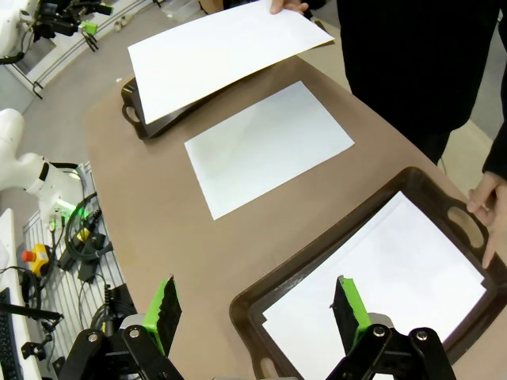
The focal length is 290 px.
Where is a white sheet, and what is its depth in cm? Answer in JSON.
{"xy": [283, 134], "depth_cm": 55.2}
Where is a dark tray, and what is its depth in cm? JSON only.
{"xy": [249, 306], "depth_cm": 42.5}
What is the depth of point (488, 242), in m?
0.304
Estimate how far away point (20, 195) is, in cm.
232.9
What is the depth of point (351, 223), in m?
0.430
